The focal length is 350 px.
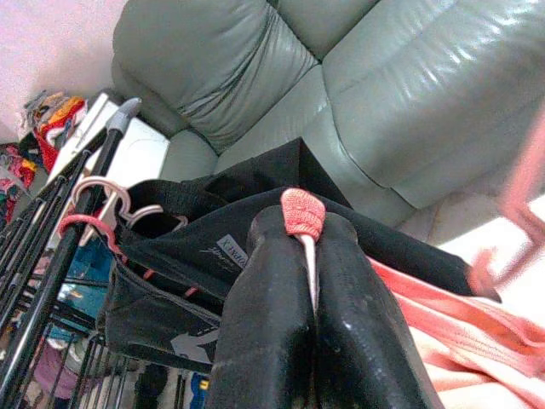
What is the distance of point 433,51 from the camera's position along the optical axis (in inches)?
25.72

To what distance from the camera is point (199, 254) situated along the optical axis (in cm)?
41.2

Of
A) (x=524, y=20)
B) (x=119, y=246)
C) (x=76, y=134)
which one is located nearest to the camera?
(x=119, y=246)

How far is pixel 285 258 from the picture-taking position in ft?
0.23

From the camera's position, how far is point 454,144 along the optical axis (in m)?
0.71

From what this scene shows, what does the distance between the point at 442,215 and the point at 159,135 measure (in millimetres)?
966

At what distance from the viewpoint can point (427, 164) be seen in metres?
0.75

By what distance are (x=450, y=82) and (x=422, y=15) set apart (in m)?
0.22

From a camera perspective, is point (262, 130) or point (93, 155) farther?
point (262, 130)

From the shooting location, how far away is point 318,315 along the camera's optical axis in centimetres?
6.3

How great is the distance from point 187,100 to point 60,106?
61.6 centimetres

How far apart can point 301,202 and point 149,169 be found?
111.8 centimetres

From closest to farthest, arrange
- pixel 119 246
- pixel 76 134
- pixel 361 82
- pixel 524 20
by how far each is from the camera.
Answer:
pixel 119 246
pixel 524 20
pixel 361 82
pixel 76 134

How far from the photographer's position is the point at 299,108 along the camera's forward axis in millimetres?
954

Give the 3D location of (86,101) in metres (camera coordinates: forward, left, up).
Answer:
(1.432, 0.785, 0.421)

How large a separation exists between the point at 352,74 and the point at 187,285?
65.8 cm

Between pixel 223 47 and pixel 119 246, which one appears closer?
pixel 119 246

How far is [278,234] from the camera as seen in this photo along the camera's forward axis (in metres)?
0.08

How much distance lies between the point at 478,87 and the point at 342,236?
2.233ft

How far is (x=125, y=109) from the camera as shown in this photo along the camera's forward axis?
0.52 m

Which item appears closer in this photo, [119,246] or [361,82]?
[119,246]

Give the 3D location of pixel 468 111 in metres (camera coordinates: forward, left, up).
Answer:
(0.651, -0.371, 0.174)

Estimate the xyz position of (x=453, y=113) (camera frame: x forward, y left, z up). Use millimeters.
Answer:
(652, -342, 169)
